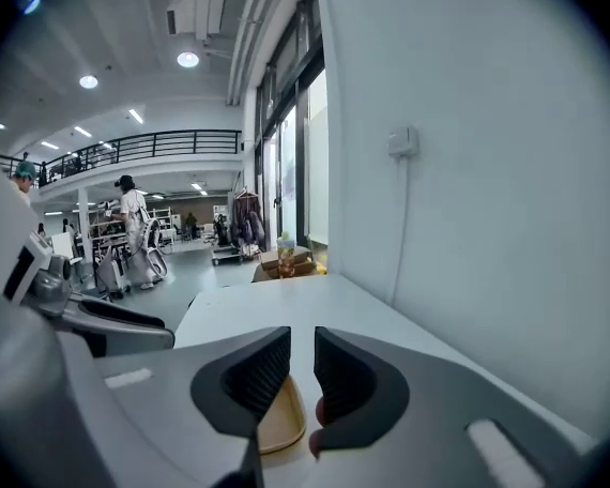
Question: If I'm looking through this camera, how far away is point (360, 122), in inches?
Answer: 20.4 inches

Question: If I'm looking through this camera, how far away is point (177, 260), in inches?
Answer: 131.9 inches

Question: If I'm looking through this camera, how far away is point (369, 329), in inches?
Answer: 13.9 inches

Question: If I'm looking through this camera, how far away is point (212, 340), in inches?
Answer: 11.9 inches

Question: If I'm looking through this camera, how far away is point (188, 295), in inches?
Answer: 73.3 inches

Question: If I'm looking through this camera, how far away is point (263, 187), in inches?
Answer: 113.5 inches

